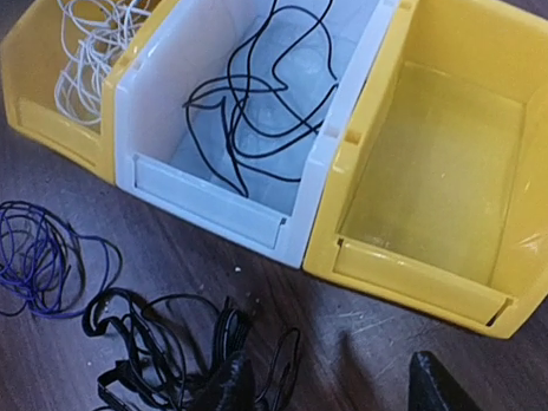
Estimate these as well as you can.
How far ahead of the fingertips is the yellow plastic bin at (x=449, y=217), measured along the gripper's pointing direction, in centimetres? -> It's 14.4 cm.
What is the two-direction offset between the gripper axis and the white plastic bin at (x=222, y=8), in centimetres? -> To line the gripper up with the white plastic bin at (x=222, y=8) in its own frame, it should move 6.9 cm to the left and 7.9 cm up.
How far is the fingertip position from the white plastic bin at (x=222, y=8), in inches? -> My estimate: 8.9 in.
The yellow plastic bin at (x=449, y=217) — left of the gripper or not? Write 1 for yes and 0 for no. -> 0
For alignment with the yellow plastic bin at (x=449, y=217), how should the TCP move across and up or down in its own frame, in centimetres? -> Move 7.6 cm to the right and 4.4 cm down.
